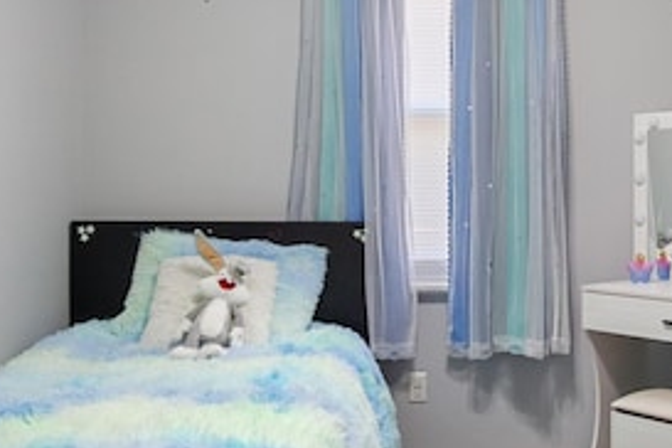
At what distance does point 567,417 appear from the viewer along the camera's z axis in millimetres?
3455

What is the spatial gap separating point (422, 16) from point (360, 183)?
2.31 ft

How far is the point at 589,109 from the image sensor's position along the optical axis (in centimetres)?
335

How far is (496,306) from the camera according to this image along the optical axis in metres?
3.38

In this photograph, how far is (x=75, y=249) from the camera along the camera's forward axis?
11.4ft

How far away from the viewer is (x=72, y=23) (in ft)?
11.2

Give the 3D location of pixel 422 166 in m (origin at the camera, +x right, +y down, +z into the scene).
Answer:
(0.34, -0.23, 3.47)

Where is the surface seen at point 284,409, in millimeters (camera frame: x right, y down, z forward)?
(-112, 434, 2175)

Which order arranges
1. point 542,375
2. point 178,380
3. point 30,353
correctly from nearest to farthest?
point 178,380
point 30,353
point 542,375

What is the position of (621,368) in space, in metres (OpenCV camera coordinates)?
(1.03, 0.52, 3.13)

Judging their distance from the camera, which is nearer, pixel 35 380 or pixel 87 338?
pixel 35 380

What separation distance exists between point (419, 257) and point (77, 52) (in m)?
1.51

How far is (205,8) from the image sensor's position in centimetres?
349

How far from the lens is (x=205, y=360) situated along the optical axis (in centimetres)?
273

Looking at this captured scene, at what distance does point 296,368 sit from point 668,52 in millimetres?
1921

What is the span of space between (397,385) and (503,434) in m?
0.46

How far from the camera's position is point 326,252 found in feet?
10.9

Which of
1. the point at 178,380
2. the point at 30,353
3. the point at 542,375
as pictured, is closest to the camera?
the point at 178,380

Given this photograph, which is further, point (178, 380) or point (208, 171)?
point (208, 171)

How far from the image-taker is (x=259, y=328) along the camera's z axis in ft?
9.70

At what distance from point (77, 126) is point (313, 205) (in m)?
0.93

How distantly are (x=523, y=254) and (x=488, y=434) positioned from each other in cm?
73

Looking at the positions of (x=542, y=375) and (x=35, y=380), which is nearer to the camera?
(x=35, y=380)
